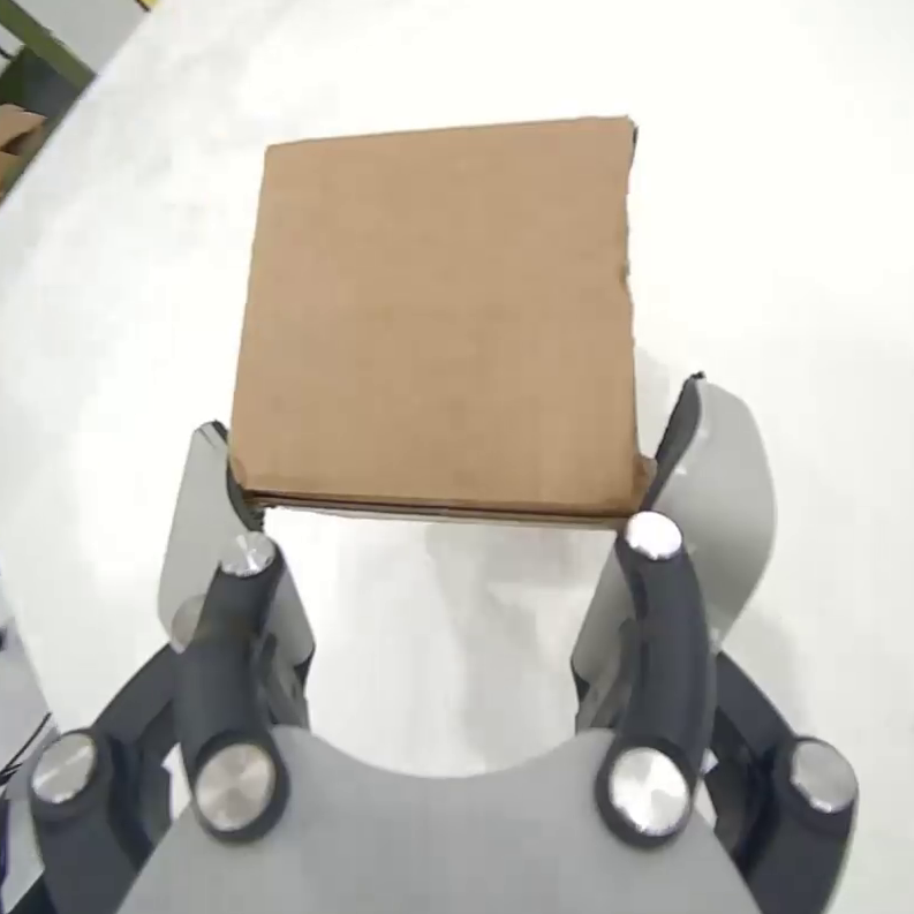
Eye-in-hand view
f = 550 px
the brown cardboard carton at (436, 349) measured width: 3.0 in
